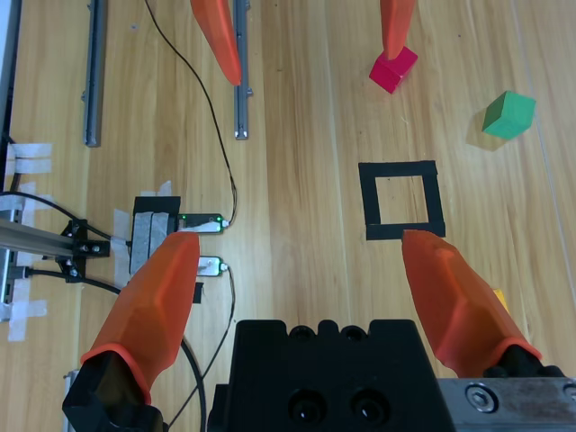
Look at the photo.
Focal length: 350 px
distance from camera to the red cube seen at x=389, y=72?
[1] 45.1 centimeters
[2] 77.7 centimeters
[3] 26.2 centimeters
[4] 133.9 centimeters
1
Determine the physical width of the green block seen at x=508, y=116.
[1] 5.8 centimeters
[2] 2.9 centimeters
1
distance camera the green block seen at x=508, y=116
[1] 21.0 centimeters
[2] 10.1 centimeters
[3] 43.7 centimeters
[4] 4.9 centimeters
3
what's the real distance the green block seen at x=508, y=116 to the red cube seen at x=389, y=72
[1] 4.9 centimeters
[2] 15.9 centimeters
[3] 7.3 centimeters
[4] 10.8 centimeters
2
